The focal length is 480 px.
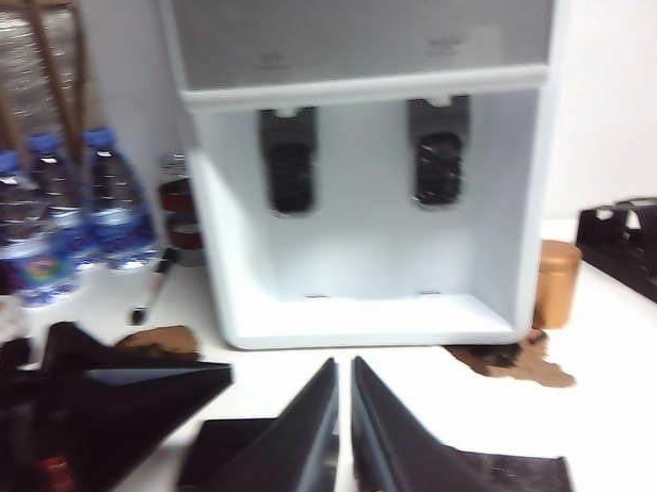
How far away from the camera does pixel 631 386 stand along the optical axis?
339 millimetres

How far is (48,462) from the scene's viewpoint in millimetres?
193

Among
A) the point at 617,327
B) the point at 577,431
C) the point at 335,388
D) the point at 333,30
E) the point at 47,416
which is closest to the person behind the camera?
the point at 335,388

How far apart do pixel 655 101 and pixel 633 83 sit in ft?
0.114

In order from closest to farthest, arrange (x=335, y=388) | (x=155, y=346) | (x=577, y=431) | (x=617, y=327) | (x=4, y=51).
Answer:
1. (x=335, y=388)
2. (x=577, y=431)
3. (x=617, y=327)
4. (x=155, y=346)
5. (x=4, y=51)

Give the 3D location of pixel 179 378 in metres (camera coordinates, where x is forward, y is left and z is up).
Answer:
(0.220, 0.067, -0.059)

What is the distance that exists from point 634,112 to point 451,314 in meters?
0.333

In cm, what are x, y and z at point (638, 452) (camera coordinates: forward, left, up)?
(29.3, -18.8, -12.5)

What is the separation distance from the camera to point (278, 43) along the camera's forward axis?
27.8cm

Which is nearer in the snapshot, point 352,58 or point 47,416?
point 47,416

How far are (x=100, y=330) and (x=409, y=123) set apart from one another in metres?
0.375

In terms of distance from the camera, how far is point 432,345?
393 mm

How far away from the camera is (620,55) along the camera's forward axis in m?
0.497

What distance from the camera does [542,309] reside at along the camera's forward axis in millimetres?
389

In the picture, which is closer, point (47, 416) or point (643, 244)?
point (47, 416)

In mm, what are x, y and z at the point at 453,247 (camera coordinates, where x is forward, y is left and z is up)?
(390, -101, -1)

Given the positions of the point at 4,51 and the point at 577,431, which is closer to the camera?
the point at 577,431

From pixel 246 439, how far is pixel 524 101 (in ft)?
0.907

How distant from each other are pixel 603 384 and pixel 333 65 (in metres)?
0.285

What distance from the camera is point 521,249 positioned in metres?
0.333

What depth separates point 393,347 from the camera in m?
0.397

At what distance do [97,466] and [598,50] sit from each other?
0.557m

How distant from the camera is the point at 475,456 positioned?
0.289 m
